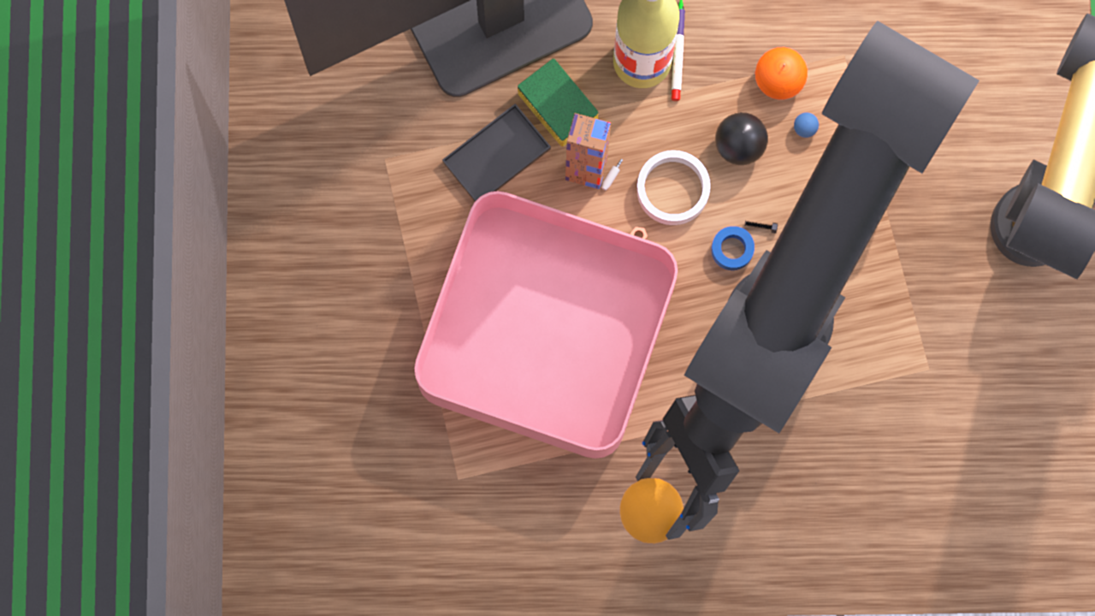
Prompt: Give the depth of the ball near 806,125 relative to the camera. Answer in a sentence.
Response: The camera is 307cm from the ball near 806,125.

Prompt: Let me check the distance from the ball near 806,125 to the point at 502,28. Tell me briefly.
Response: 41cm or so.

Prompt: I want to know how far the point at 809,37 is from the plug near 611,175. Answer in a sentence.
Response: I'd say 32cm.

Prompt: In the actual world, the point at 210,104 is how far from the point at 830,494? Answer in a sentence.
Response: They're about 91cm apart.

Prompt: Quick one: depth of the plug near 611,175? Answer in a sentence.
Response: I'd say 308cm.

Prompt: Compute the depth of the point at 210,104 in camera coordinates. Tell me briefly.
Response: 293cm or so.

